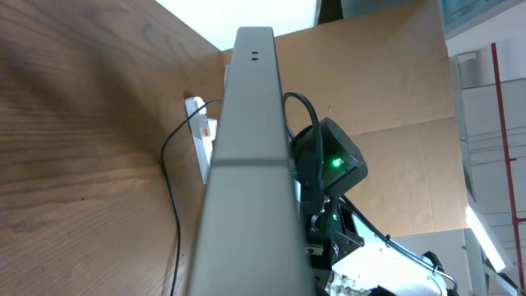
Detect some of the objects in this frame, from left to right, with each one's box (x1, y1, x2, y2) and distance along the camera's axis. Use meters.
- white power strip: [185, 96, 217, 183]; 0.608 m
- brown cardboard sheet: [275, 0, 467, 235]; 0.928 m

